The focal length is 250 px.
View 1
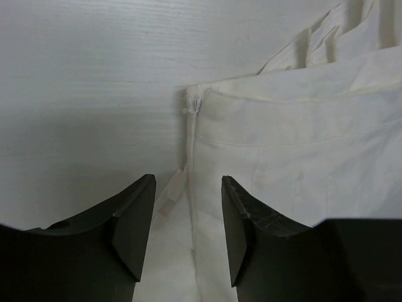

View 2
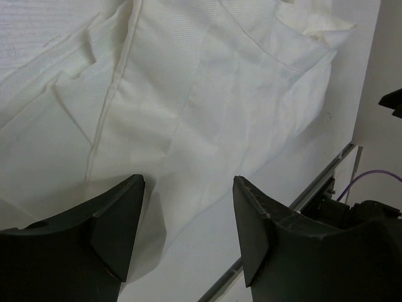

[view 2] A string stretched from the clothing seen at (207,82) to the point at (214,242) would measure 8.0 in.
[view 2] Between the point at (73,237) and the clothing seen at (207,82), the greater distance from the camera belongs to the clothing seen at (207,82).
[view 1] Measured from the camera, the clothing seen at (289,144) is 7.7 in away.
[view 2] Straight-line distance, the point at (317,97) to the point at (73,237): 13.6 in.
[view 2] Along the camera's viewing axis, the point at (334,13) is 14.7 in out.
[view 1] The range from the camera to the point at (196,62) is 6.6 in.
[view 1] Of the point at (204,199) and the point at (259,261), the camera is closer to the point at (259,261).
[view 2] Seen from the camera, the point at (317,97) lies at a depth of 13.1 in.
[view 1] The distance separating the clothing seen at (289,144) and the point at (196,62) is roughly 3.8 in.
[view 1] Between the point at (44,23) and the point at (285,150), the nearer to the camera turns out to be the point at (44,23).
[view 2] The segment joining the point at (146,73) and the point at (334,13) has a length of 14.3 in.
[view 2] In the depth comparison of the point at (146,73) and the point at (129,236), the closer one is the point at (129,236).
